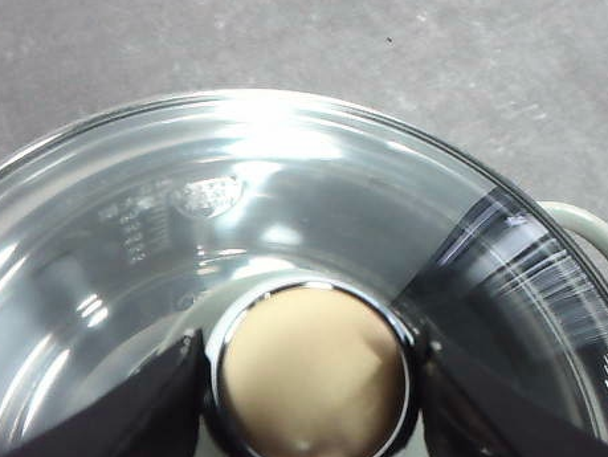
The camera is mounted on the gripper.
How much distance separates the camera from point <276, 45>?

About 42.4 cm.

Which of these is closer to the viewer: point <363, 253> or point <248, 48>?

Point <363, 253>.

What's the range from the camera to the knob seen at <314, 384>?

About 11.8 cm.

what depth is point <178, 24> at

About 41.9 cm.

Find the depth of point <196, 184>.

About 21.9 cm.

